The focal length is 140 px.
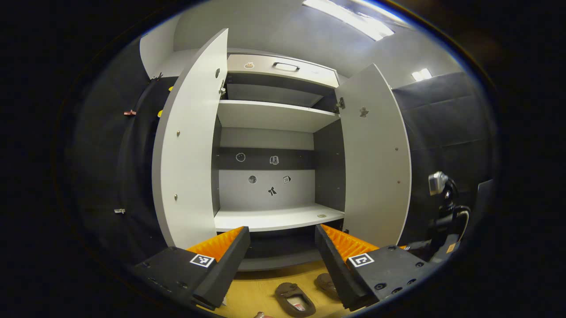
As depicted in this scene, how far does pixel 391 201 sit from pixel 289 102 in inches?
28.53

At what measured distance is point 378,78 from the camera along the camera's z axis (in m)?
0.298

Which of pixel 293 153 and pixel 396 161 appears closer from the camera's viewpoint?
pixel 396 161

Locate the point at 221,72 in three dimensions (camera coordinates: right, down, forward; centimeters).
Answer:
(-19.8, -33.1, 34.0)

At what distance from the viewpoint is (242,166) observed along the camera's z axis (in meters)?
0.655

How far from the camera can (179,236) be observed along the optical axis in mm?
127

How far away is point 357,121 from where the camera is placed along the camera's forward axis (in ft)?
1.435

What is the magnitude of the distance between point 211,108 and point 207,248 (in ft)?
1.216

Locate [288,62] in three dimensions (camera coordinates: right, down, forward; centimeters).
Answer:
(2.8, -51.3, 49.6)

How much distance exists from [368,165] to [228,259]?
449 millimetres

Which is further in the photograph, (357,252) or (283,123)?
(283,123)

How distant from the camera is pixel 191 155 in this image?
0.216 m

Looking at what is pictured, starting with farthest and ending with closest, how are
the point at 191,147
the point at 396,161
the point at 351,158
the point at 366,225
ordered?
the point at 351,158, the point at 366,225, the point at 396,161, the point at 191,147

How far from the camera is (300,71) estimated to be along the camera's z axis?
0.502 metres

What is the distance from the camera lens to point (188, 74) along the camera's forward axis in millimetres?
136

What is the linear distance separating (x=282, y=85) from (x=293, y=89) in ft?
0.210

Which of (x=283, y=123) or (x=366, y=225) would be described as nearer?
(x=366, y=225)

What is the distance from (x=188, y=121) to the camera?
188 mm

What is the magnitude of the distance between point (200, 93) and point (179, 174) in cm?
18.5

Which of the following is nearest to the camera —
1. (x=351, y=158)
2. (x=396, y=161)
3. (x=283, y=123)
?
(x=396, y=161)

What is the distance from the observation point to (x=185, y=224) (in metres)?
0.157

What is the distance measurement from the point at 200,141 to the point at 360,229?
1.822 feet

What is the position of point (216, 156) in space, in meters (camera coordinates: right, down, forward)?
(-0.282, -0.025, 0.559)
